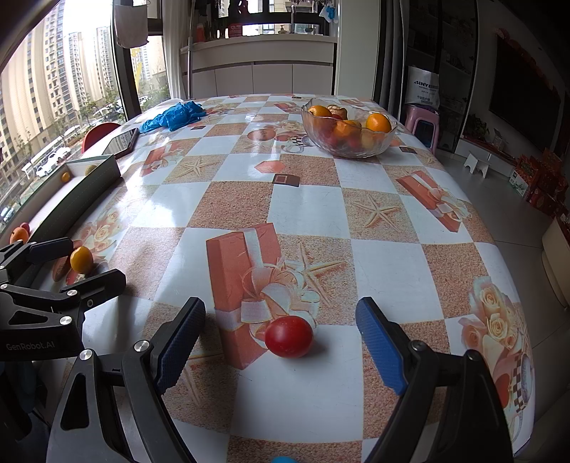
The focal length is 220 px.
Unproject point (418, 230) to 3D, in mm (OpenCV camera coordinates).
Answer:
(118, -10, 159)

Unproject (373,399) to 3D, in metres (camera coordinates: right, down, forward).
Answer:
(0.047, 0.079, 0.082)

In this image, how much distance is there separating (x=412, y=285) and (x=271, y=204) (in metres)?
0.126

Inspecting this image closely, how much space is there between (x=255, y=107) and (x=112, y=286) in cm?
45.4

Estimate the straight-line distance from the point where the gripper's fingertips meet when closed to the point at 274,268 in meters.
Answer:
0.023

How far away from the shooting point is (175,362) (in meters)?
0.070

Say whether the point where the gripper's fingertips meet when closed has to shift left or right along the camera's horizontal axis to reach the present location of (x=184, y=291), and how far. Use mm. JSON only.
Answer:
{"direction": "left", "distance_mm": 61}

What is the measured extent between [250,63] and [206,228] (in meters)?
1.604

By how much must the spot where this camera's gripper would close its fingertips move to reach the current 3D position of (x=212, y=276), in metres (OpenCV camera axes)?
(-0.044, -0.015, 0.004)

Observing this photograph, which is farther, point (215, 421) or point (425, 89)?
point (425, 89)

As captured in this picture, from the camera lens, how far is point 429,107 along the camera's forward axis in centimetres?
109.8

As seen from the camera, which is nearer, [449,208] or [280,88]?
[449,208]

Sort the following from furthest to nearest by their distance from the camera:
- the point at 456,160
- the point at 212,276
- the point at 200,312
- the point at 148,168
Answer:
the point at 456,160 > the point at 148,168 > the point at 212,276 > the point at 200,312

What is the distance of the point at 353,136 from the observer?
0.205m

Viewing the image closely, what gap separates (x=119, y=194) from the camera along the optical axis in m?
0.203

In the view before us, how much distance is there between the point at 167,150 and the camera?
272 mm

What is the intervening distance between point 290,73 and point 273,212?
1553mm

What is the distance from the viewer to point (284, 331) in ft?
0.302

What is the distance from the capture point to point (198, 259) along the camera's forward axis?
0.466ft

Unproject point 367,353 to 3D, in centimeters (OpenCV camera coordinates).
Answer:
(4.7, 5.9, 10.0)

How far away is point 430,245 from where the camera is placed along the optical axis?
148 millimetres

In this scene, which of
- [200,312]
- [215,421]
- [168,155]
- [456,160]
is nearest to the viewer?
[215,421]

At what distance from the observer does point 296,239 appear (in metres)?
0.155

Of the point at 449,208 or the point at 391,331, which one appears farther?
the point at 449,208

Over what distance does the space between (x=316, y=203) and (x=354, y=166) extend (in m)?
0.090

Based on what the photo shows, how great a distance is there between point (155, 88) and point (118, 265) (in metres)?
1.885

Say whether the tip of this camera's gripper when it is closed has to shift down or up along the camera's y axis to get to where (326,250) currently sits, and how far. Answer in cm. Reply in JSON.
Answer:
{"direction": "up", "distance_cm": 3.2}
